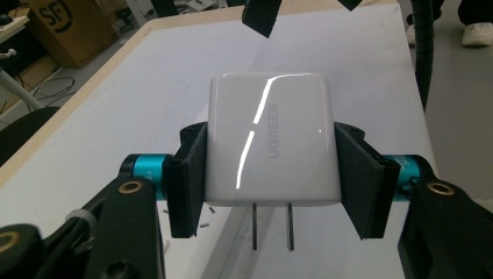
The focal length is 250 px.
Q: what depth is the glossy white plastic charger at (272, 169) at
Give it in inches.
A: 3.1
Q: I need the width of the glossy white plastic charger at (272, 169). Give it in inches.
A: 1.6
